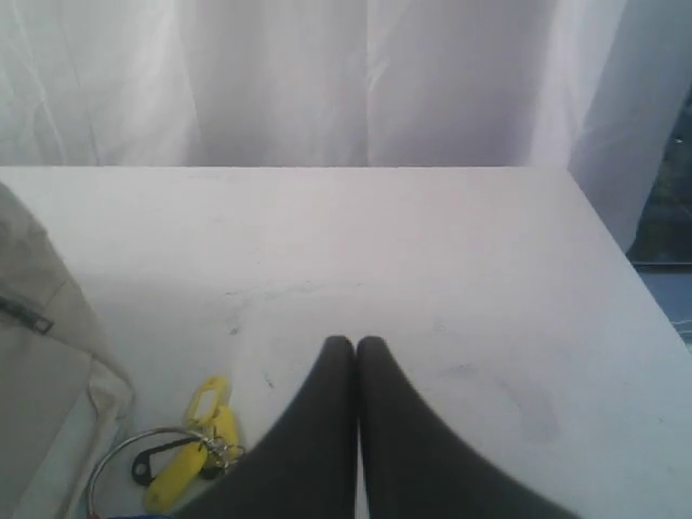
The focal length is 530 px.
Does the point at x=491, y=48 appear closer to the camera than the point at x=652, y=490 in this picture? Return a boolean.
false
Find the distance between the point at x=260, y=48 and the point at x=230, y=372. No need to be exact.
About 19 inches, straight-line.
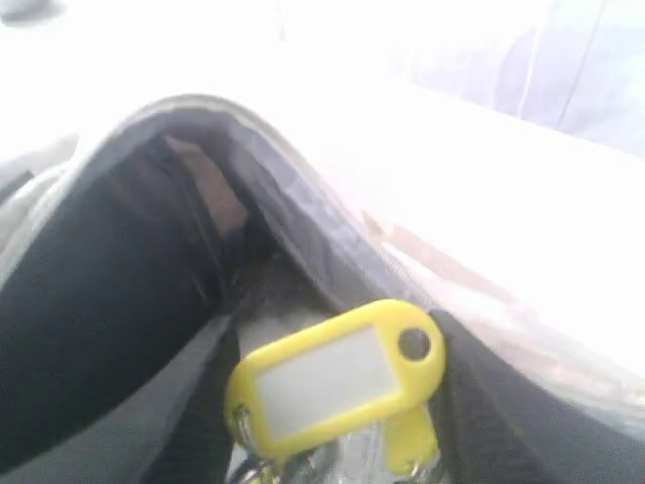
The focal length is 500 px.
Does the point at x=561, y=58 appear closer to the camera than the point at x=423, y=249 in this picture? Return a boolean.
false
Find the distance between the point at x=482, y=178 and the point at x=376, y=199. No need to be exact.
About 4 inches, straight-line.
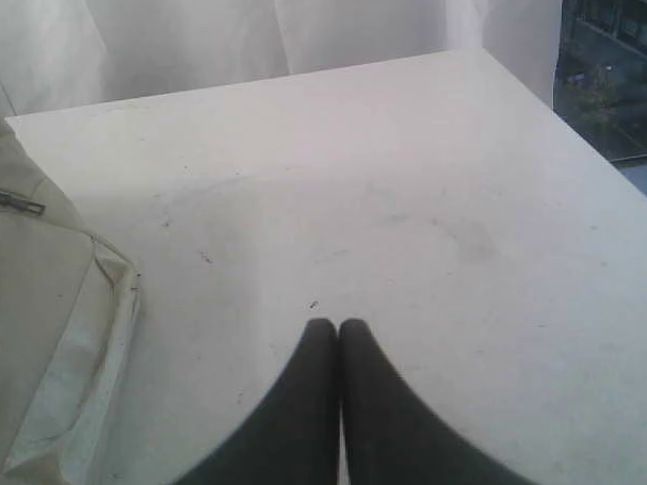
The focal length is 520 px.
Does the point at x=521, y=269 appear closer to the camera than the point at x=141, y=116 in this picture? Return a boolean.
true
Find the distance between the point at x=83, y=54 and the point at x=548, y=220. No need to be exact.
About 27 inches, straight-line.
